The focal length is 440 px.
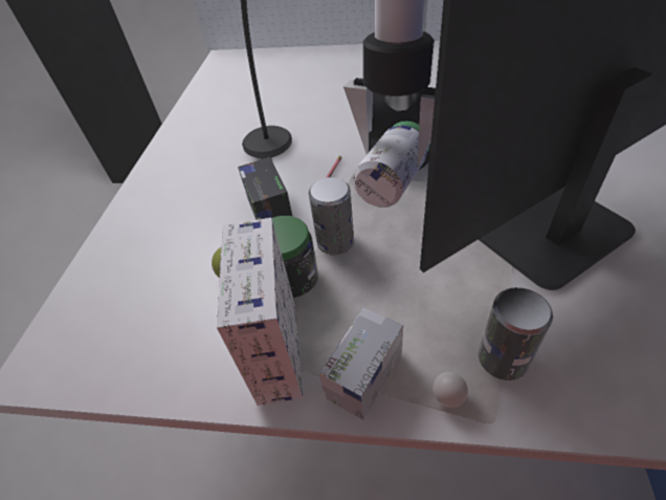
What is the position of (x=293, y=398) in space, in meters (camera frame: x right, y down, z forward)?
(-0.052, 0.198, 0.587)

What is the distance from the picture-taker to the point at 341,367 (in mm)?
537

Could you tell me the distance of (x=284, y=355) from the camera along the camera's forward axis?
1.651 ft

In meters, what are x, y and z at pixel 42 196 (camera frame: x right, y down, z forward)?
(-1.542, -0.283, 2.340)

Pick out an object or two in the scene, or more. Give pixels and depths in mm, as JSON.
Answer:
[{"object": "ball", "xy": [450, 389], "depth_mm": 538}, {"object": "can", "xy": [332, 215], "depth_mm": 682}, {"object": "box", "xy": [259, 311], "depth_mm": 455}]

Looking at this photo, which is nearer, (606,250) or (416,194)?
(606,250)

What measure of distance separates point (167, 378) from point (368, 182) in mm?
398

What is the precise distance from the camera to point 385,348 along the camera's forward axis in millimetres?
549

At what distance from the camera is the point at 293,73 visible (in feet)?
4.013

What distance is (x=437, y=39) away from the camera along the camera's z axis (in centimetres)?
127.9

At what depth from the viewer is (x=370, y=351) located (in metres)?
0.548

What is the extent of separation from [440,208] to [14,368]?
0.662 metres

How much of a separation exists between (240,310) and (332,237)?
0.289m

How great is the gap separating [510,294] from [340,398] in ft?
0.800

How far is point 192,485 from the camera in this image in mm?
1311

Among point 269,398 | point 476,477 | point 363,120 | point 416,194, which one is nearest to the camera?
point 363,120

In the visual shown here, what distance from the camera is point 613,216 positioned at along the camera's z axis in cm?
74.7
